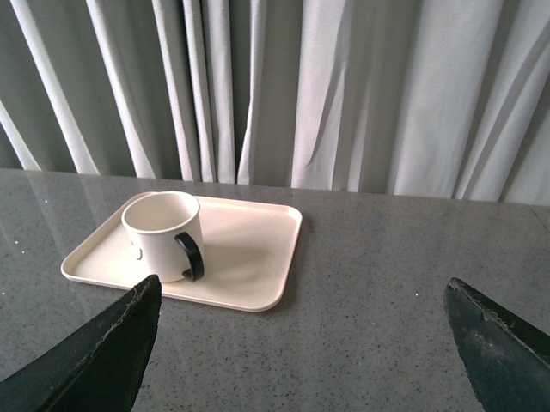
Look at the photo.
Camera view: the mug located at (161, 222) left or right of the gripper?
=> left
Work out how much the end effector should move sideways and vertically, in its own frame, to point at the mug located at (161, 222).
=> left 162 mm and down 174 mm
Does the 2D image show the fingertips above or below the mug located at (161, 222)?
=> below
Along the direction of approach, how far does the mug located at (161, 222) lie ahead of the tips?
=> 311 mm
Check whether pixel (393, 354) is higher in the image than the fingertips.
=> no
